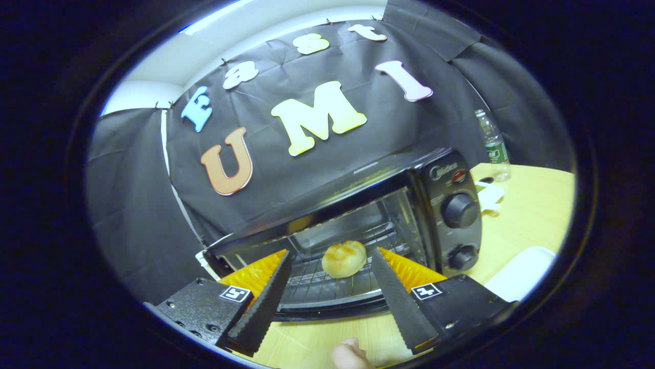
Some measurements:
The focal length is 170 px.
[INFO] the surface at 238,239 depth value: 193 mm
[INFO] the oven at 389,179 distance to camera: 150 mm
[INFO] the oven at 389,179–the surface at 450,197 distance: 68 mm
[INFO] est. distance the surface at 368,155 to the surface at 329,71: 514 mm
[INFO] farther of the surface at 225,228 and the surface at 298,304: the surface at 225,228
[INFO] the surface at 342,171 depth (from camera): 638 mm
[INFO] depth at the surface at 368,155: 627 mm
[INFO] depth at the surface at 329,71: 610 mm
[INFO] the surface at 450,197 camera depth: 127 mm
